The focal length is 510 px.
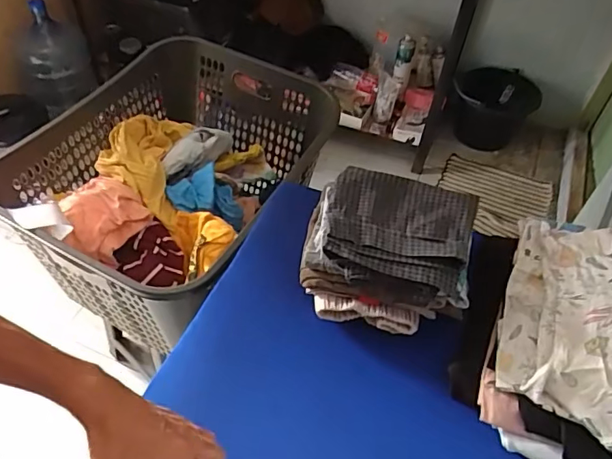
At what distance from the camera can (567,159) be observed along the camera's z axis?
79.90 inches

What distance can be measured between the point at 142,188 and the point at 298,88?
0.377 m

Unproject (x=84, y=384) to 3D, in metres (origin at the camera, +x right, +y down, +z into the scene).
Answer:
(-0.184, 0.128, 0.408)

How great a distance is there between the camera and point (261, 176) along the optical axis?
1.118m

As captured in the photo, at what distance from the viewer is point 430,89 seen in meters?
2.066

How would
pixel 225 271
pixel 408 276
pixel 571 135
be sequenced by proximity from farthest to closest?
pixel 571 135 → pixel 225 271 → pixel 408 276

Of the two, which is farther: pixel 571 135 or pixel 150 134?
pixel 571 135

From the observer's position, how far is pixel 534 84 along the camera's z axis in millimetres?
1908

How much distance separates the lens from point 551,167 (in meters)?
2.098

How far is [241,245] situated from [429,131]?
1400 millimetres

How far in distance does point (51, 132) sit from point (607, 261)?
862 millimetres

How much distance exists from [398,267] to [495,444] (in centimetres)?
23.1

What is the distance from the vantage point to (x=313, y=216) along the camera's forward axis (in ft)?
2.350

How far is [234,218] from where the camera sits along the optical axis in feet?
2.912

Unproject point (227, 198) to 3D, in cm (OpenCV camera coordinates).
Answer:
(-14.1, -5.6, 90.3)

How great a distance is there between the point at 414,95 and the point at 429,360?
1521 millimetres

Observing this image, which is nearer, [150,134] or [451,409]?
[451,409]

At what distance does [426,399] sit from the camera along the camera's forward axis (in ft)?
2.039

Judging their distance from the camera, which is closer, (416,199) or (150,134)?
(416,199)

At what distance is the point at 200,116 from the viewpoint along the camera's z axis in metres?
1.208

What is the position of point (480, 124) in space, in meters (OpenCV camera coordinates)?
(0.663, -0.399, 1.992)

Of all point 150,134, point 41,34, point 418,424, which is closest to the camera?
point 418,424

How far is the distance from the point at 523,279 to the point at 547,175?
5.360 feet
